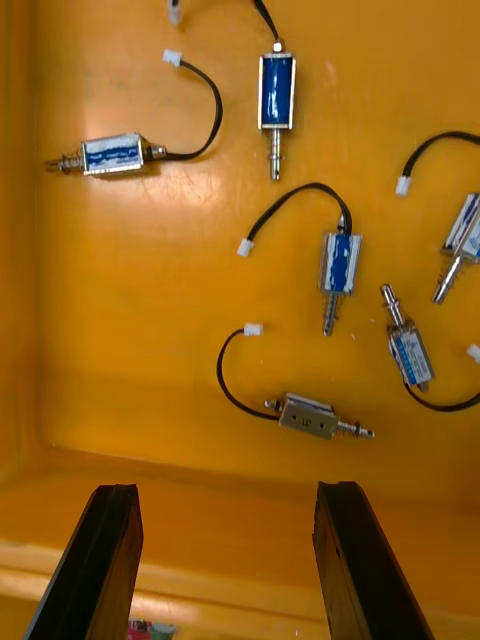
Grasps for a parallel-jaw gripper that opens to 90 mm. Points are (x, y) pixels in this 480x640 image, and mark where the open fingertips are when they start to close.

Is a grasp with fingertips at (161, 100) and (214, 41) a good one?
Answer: Yes

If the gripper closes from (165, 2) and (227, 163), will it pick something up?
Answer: No

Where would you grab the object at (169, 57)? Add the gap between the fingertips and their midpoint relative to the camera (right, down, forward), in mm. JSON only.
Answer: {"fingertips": [[170, 104], [217, 49]], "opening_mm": 32, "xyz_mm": [-17, -109, 183]}

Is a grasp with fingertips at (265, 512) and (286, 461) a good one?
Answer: No

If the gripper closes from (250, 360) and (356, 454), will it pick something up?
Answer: Yes

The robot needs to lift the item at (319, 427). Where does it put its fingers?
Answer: [[289, 438], [310, 380]]

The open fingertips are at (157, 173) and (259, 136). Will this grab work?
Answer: No

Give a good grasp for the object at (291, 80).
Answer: [[234, 123], [314, 123]]

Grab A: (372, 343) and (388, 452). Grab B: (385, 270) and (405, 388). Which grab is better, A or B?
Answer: B

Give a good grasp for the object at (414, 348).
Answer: [[358, 353], [447, 327]]

